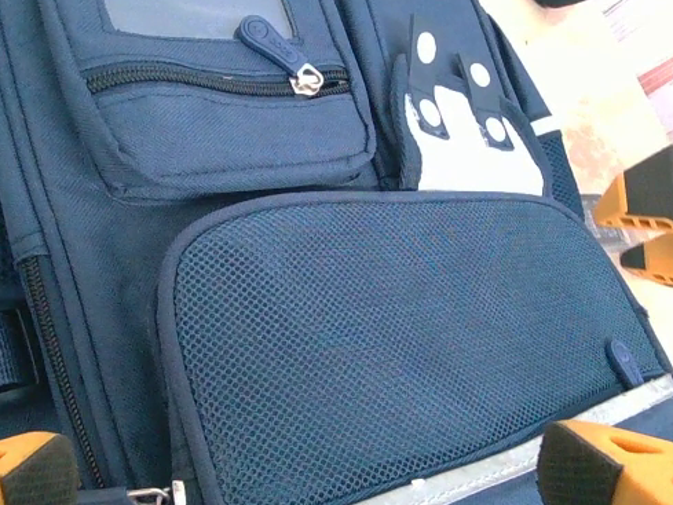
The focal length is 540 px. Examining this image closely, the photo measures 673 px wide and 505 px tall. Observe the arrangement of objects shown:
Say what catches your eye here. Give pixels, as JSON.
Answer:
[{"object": "mesh pocket", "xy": [413, 340]}]

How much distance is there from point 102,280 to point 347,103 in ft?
0.406

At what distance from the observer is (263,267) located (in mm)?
171

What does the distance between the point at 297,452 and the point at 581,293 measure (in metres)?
0.173

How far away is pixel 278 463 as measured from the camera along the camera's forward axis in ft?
0.495

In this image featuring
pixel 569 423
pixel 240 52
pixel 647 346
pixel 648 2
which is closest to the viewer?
pixel 569 423

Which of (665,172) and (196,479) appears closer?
(196,479)

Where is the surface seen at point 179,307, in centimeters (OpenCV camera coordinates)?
(-4.5, 1.6, 15.2)

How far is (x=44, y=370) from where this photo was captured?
15.4cm

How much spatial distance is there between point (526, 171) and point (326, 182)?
0.144 metres

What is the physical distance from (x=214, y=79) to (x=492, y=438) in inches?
6.43

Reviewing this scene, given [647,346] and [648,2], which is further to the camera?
[648,2]

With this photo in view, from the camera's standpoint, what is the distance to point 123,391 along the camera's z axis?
0.150 m

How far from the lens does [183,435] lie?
14.4 cm

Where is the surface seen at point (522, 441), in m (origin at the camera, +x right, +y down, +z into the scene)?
(0.067, 0.069, 0.200)

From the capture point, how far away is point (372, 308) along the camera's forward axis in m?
0.190

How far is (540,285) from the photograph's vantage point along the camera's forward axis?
25.1cm

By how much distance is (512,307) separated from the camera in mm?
235
